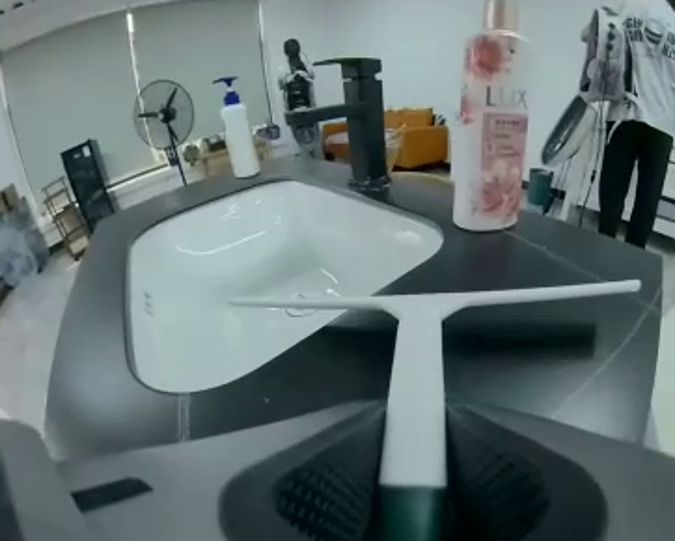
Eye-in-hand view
Q1. Which of point (418, 96) and point (592, 250) is the camera farther from?
A1. Point (418, 96)

Q2. Between point (254, 187) and point (578, 234), which is at greater depth?
A2. Point (254, 187)

Q3. Where along the depth axis is point (569, 211), counting from the camera?
A3. ~63.4in

Q4. In terms of depth, which comes first from the camera: point (674, 174) or point (536, 125)?
A4. Point (674, 174)

Q5. What's the distance between point (569, 211) and point (592, 250)?
A5. ~83.2in

Q6. Distance, point (536, 125) to point (254, 187)?
A6. ~101.6in

